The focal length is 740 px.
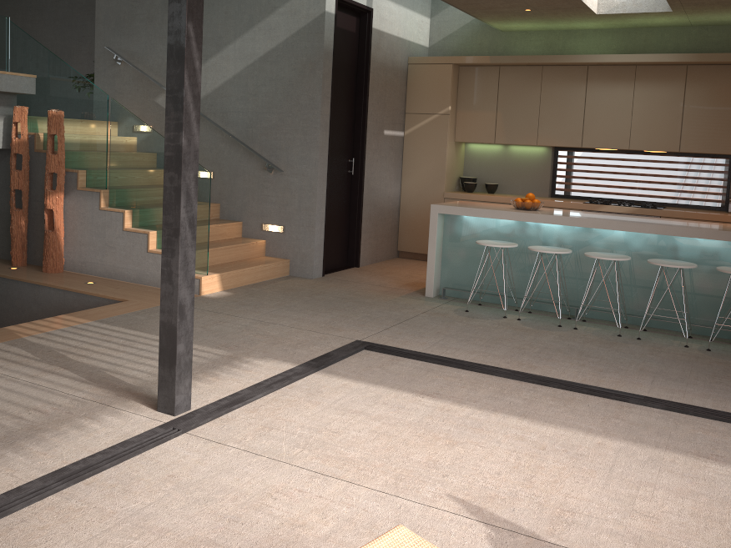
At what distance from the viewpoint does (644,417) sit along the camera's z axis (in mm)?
4276

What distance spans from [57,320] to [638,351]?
4368 millimetres

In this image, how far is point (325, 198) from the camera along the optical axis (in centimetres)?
780

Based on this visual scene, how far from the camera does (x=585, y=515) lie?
3.10 metres

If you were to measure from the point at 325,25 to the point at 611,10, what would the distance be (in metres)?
3.03

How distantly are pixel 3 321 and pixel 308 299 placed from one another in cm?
303

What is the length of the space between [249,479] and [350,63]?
19.4 ft

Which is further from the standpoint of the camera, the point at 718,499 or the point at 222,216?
the point at 222,216

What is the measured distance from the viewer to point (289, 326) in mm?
5768

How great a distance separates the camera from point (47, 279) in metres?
7.00

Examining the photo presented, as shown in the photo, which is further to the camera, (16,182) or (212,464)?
(16,182)

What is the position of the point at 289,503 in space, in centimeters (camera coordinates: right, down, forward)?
(-31, 92, 305)

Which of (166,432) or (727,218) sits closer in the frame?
(166,432)

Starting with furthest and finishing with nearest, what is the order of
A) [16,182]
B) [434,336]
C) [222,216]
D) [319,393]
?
[222,216]
[16,182]
[434,336]
[319,393]

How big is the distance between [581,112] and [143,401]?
633cm

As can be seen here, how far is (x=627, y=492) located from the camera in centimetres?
333

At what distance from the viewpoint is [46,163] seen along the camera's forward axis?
716 centimetres

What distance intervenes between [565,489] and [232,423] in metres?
1.65

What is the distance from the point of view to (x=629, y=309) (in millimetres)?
6490

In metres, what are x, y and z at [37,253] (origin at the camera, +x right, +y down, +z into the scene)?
(-3.44, -0.22, 7.68)

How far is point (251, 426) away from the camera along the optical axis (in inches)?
150

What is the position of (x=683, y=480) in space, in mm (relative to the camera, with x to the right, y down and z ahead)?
(1459, 939, 3488)

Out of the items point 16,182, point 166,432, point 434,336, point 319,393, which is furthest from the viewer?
point 16,182
